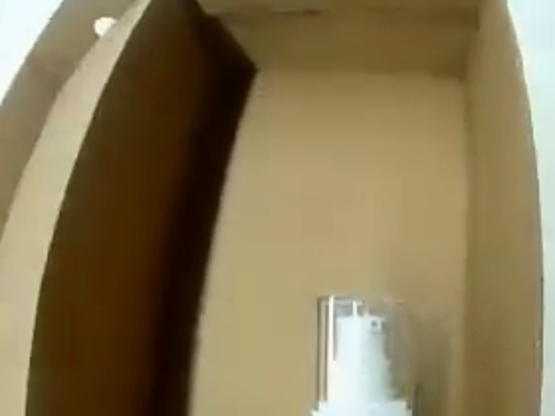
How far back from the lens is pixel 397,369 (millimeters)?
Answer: Roughly 102 millimeters.
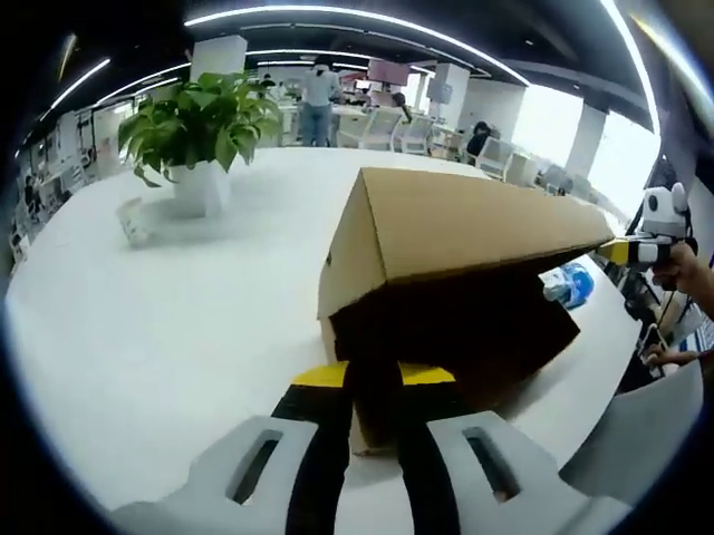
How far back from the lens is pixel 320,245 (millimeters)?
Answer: Roughly 400 millimeters.
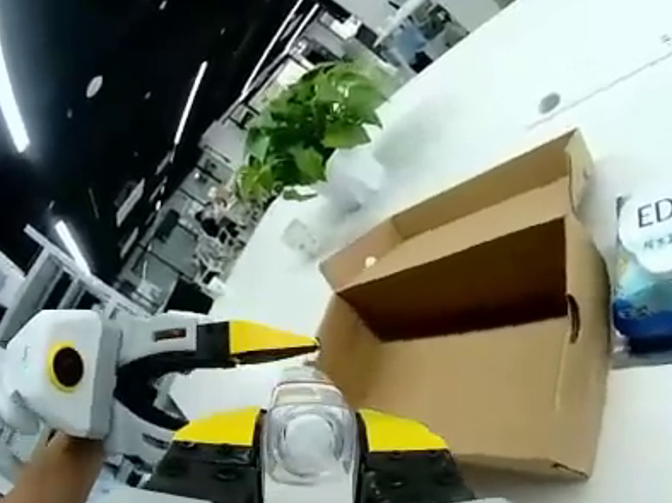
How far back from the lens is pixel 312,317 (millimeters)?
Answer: Roughly 668 millimeters.
